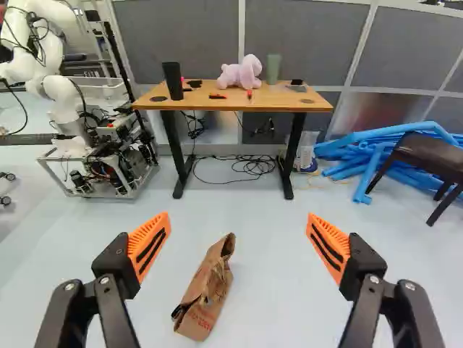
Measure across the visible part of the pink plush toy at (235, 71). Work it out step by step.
Actual span ≈ 24.4 cm
Endpoints: (221, 71), (261, 72)
Span in the image = √((261 - 221)² + (72 - 71)²) = 40 px
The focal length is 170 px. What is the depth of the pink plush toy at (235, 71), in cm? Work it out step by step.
Depth = focal length × actual span / span in the image = 170 × 24.4 / 40 = 103.7 cm
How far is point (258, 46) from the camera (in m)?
1.167
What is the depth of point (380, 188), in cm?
139.3
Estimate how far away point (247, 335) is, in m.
0.741
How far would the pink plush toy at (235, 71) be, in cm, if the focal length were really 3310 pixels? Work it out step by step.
Depth = focal length × actual span / span in the image = 3310 × 24.4 / 40 = 2019.1 cm
